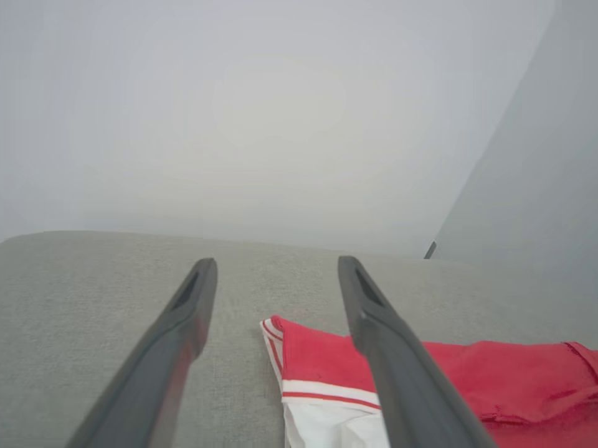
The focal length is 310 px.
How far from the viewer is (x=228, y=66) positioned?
20.13 inches

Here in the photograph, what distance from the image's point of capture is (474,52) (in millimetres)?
575

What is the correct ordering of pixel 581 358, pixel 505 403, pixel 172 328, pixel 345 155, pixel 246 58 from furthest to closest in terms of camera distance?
pixel 345 155, pixel 246 58, pixel 581 358, pixel 505 403, pixel 172 328

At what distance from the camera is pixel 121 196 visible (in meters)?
0.616

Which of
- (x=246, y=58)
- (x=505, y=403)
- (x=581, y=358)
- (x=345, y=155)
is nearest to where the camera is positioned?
(x=505, y=403)

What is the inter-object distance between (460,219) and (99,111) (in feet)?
2.873

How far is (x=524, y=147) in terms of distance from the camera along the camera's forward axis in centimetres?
74.9

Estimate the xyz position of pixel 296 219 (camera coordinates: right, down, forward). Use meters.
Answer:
(-0.007, -0.010, 0.720)

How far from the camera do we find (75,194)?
1.959ft

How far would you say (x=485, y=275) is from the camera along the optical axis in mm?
537

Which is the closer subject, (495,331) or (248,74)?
(495,331)

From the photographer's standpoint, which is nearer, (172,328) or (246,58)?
(172,328)

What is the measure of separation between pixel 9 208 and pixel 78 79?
336mm

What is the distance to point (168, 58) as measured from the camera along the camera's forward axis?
0.488 metres

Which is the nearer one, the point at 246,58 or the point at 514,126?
the point at 246,58

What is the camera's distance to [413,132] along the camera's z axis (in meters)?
0.645

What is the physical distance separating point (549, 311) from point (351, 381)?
1.336 ft

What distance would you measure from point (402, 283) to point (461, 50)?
45.3cm

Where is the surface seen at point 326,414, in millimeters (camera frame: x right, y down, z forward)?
(20, 146, 239)

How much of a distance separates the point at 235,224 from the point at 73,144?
355 millimetres

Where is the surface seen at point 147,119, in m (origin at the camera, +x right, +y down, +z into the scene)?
(-0.280, -0.193, 0.541)

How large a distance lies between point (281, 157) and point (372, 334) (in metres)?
0.577

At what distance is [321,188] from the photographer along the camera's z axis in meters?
0.684
